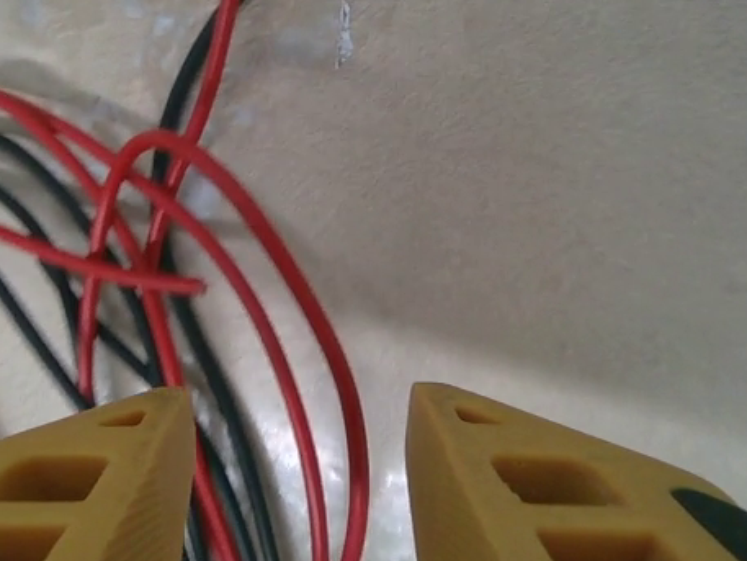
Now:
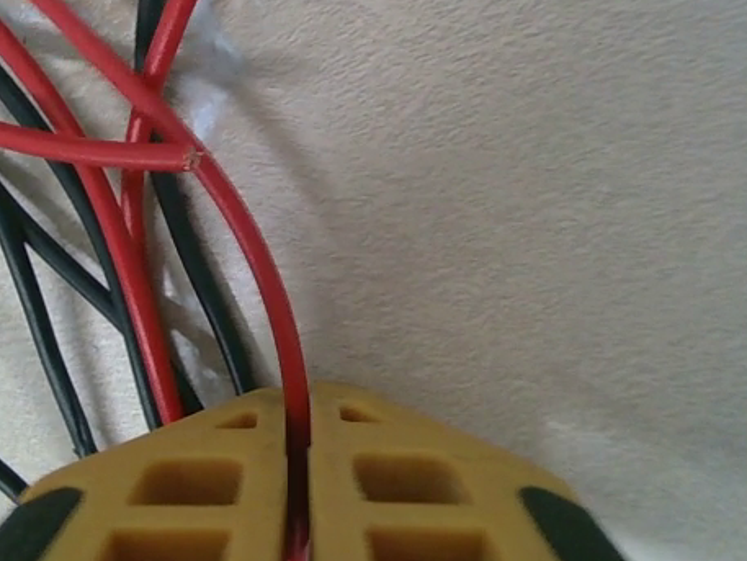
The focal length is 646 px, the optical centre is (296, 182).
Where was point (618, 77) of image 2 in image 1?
[454, 189]
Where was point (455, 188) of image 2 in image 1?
[363, 267]
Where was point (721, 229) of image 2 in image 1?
[532, 283]
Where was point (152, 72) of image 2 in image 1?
[161, 200]
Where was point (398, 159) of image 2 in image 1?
[324, 249]
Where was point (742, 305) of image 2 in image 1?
[554, 333]
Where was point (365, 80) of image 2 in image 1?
[299, 199]
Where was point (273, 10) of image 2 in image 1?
[239, 156]
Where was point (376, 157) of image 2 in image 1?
[311, 249]
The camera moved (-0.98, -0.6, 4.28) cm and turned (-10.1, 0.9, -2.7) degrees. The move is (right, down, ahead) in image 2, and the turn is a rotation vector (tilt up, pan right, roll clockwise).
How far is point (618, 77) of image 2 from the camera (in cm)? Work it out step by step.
Same point in image 1: (454, 189)
Lens distortion: small
Without the rotation = (454, 189) rotated by (10.1, -0.9, 2.7) degrees = (447, 82)
Disparity in x = 447 - 618 = -171 px
Pixels from centre = 447 - 296 = 151 px
Depth = (focal length * move right - pixels from centre * move ahead) / disparity = (646 * (-0.98) - 151 * 4.28) / (-171) = (-633.08 - 646.28) / (-171) = -1279.36 / (-171) = 7.5 cm
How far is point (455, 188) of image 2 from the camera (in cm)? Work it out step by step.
Same point in image 1: (363, 267)
Lens distortion: small
Without the rotation = (363, 267) rotated by (10.1, -0.9, 2.7) degrees = (351, 155)
Disparity in x = 351 - 455 = -104 px
Pixels from centre = 351 - 296 = 55 px
Depth = (focal length * move right - pixels from centre * move ahead) / disparity = (646 * (-0.98) - 55 * 4.28) / (-104) = (-633.08 - 235.4) / (-104) = -868.48 / (-104) = 8.4 cm
